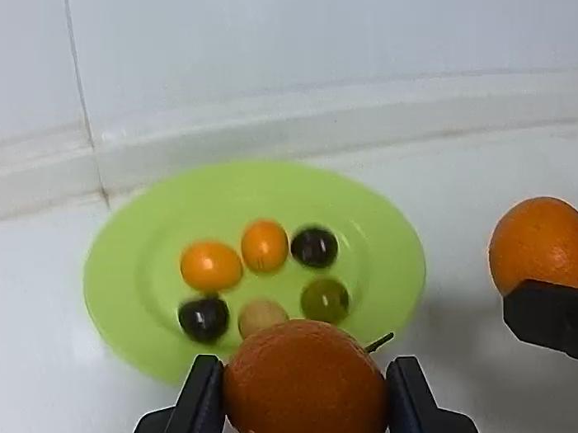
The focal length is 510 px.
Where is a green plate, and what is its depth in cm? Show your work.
Location: (378, 209)
Edge pixels: (84, 296), (413, 229)
Size in the image = sqrt((413 - 84)**2 + (296 - 229)**2) = 336 px
Physical size ~ 22.0 cm
Depth = focal length * physical size / size in the image = 510 * 22.0 / 336 = 33.4 cm
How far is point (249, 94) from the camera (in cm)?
41.8
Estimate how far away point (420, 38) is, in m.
0.440
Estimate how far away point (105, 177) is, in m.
0.400
